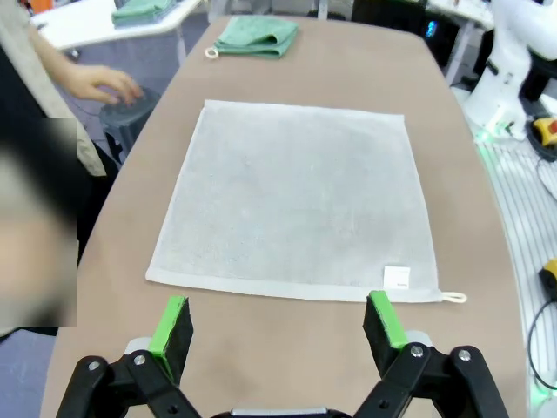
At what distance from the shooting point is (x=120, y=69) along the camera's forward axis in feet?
7.11

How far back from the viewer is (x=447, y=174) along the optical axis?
1.473 ft

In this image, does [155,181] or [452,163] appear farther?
[452,163]

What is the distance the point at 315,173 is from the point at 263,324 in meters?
0.22

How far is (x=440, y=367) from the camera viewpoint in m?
0.09

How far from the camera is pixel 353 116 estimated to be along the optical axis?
1.688 ft

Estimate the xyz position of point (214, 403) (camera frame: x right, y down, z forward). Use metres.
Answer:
(-0.063, 0.190, 0.275)

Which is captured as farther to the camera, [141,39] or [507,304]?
[141,39]

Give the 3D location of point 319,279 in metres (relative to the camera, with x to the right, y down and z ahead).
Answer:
(0.048, 0.074, 0.352)

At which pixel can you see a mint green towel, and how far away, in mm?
[257, 36], 647 mm

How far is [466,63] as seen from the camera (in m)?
2.00

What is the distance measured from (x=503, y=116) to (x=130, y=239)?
34.95 inches

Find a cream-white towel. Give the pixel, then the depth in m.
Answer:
[296,196], 0.415 m

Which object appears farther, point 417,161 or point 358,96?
point 358,96

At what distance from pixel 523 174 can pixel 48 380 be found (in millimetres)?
1044

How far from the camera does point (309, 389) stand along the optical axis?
0.29m

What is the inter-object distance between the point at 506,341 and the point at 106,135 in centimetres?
147.2

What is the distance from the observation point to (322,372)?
0.970ft

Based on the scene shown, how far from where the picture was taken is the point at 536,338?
1.375 ft
